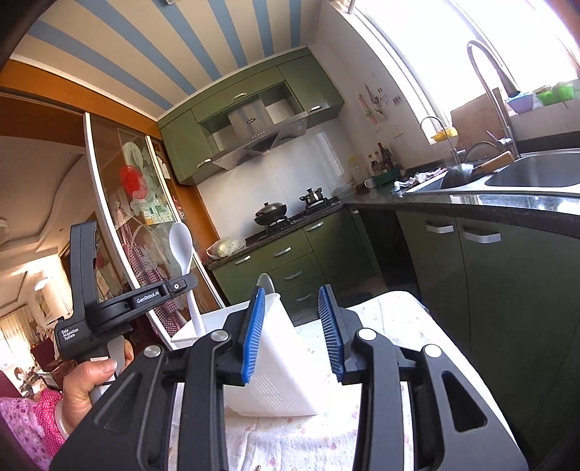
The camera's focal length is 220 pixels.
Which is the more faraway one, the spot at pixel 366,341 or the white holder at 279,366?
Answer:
The white holder at 279,366.
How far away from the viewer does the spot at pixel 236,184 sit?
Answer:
231.1cm.
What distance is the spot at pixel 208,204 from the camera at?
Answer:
235.6cm.
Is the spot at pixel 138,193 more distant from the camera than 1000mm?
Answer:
Yep.
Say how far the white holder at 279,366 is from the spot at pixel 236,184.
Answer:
230.2cm.
